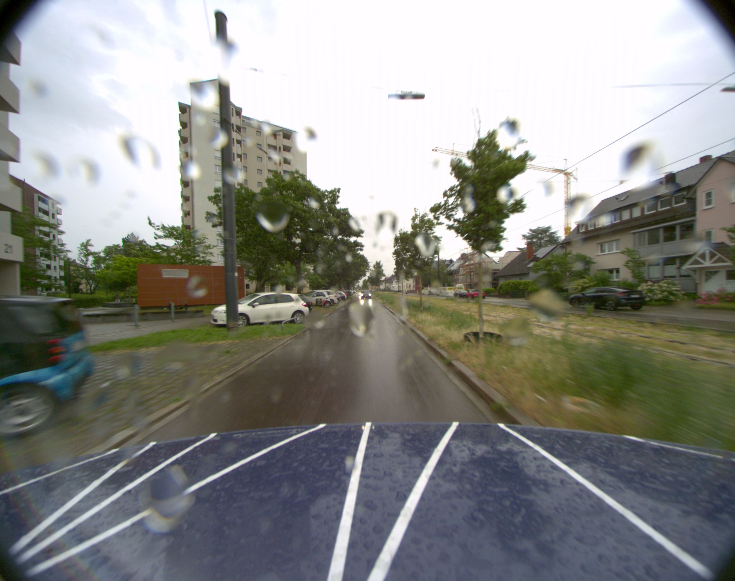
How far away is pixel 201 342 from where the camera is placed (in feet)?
26.3

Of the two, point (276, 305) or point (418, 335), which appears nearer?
point (418, 335)

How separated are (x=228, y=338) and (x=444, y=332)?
276 inches

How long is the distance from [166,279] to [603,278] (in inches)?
1502

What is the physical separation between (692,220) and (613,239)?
22.2 ft

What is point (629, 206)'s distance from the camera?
79.6 ft

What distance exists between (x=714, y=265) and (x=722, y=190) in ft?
16.9

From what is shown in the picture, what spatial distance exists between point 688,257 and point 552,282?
12158mm

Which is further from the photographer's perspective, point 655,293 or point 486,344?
point 655,293

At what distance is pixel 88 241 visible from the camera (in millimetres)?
79093

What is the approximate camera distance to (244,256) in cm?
2360

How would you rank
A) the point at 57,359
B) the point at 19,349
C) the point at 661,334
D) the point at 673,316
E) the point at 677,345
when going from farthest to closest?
the point at 673,316 → the point at 661,334 → the point at 677,345 → the point at 57,359 → the point at 19,349

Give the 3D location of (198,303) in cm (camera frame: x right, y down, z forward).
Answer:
(-1449, 87, 2199)

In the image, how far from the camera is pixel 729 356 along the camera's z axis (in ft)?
20.2

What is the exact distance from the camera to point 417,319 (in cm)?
1190

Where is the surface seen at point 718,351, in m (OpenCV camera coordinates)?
(8.84, 1.46, 6.51)

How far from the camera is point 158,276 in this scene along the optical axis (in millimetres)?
20597

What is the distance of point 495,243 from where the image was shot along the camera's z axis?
6.16 metres

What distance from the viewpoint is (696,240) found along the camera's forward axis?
18.6m

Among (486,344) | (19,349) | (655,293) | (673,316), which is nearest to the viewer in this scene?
(19,349)

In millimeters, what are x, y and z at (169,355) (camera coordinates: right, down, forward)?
(-5394, 1662, 6965)

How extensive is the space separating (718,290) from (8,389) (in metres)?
28.6

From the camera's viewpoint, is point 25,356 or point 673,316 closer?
point 25,356
